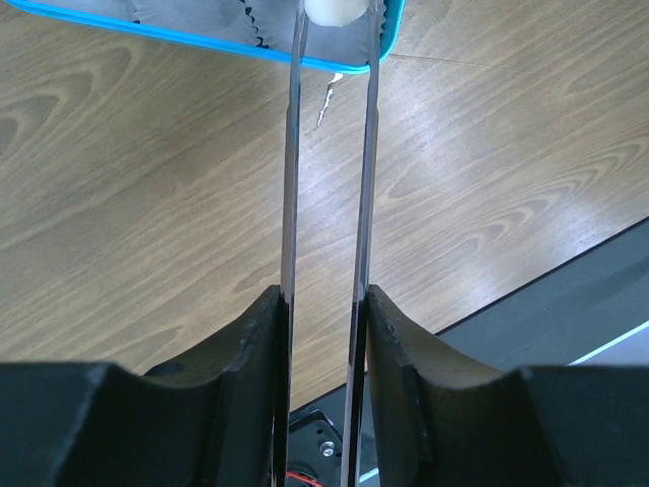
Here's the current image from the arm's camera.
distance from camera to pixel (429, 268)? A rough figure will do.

0.33 m

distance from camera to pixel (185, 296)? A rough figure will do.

0.29 m

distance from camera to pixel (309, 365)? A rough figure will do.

0.34 m

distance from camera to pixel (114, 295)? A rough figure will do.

0.28 m

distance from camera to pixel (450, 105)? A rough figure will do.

0.28 m

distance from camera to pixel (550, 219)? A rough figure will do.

0.33 m

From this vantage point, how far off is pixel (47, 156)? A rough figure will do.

0.24 m

